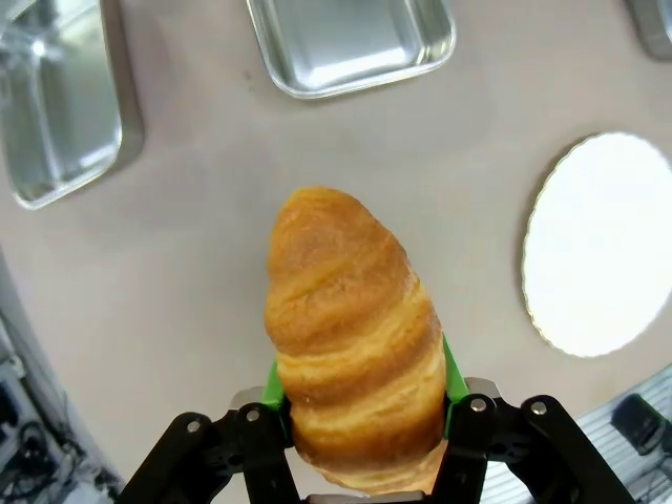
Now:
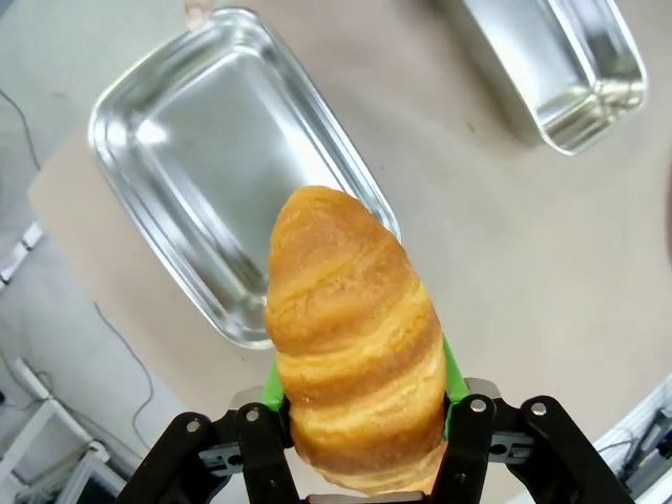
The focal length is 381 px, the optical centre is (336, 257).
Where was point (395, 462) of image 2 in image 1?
moved
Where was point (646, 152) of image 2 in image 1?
[494, 144]
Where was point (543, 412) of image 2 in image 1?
on the gripper
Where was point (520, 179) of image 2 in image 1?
[295, 128]
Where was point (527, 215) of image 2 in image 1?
[297, 167]
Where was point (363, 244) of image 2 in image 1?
moved
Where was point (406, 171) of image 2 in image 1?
[185, 101]
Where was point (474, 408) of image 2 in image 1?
on the gripper
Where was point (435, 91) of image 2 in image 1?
[228, 38]
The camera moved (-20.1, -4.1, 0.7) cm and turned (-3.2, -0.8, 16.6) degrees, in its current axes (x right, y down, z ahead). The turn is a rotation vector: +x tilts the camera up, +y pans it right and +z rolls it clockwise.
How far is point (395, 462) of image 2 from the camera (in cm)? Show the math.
Same point in image 1: it moved, so can't triangulate
Estimated depth ≈ 10.0 cm
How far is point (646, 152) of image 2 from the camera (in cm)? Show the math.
Same point in image 1: (494, 144)
Lens distortion: too large to triangulate
Estimated depth ≈ 27.2 cm
